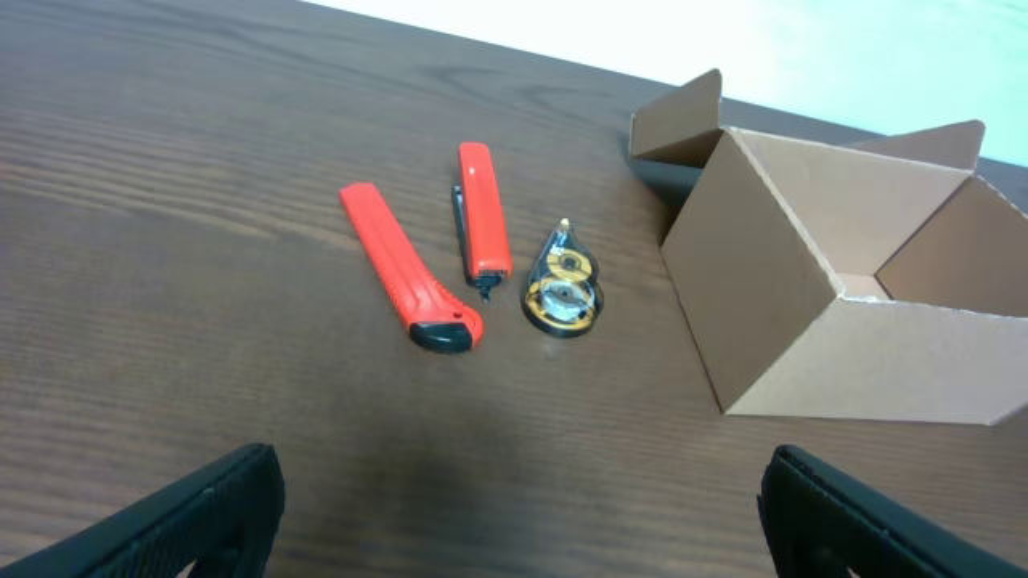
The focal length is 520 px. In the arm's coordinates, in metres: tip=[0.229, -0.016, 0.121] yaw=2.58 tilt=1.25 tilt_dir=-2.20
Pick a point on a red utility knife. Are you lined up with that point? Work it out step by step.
Red utility knife: at (440, 320)
Going straight down, the gripper lands: below the picture
Gap right in the picture: about -0.014 m
Gap up in the picture: about 0.133 m
Picture right, in the arm's axes = (cos(yaw), sin(yaw)) = (cos(2.58), sin(2.58)) = (-0.846, 0.533)
Picture up, in the arm's axes = (-sin(yaw), cos(yaw)) = (-0.533, -0.846)
Move = gap right * picture right + gap up * picture up = -0.014 * (-0.846, 0.533) + 0.133 * (-0.533, -0.846) = (-0.059, -0.120) m
Goal = tip + move = (0.229, -0.016) + (-0.059, -0.120) = (0.170, -0.136) m
Distance to move = sqrt((-0.059)^2 + (-0.120)^2) = 0.134 m
Lined up (within 0.02 m)? 0.134 >= 0.02, so no
